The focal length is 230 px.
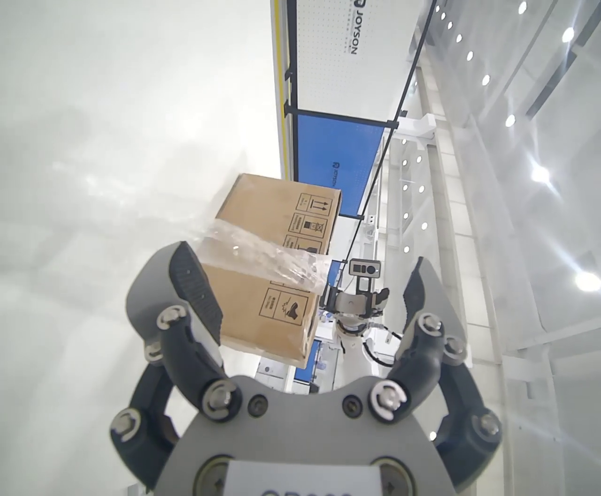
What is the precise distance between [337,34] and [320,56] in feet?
0.685

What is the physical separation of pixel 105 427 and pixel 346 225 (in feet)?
11.812

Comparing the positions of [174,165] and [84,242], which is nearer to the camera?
[84,242]

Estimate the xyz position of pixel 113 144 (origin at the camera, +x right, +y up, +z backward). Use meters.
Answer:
(-0.141, 0.075, -0.155)

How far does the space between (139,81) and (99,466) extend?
335 mm

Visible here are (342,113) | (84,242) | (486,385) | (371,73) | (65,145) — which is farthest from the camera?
(486,385)

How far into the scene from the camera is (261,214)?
31.5 centimetres

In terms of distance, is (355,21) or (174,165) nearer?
(174,165)

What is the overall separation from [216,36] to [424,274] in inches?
12.39

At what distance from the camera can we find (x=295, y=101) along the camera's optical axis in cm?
227.2

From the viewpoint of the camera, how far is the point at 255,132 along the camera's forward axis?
0.380 metres

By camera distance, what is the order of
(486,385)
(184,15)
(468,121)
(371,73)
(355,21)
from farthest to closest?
1. (468,121)
2. (486,385)
3. (371,73)
4. (355,21)
5. (184,15)

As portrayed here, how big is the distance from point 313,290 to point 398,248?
8.222 meters

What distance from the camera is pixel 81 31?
0.376 feet

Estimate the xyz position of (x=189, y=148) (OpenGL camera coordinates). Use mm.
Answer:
(-125, 107, -235)

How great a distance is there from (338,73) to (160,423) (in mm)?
2550

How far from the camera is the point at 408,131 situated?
6510mm

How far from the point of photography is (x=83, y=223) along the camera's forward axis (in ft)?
0.479

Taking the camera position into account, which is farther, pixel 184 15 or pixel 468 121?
pixel 468 121

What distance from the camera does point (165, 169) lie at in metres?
0.208

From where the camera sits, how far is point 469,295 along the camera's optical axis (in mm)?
6193

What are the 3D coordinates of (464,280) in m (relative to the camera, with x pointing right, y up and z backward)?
(4.474, -0.906, -6.257)

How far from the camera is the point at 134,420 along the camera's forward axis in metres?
0.064
